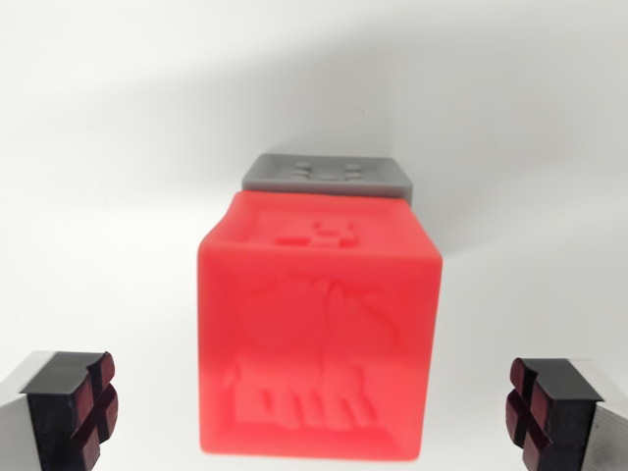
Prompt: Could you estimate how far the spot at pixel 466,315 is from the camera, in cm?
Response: 22.8

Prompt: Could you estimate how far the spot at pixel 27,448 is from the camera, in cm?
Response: 8.9

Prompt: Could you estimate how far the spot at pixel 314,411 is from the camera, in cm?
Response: 12.1

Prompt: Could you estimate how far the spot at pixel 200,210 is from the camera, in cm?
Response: 21.5

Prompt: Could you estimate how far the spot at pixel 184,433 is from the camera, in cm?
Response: 24.9

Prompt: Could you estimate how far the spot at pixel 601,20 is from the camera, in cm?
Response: 19.1

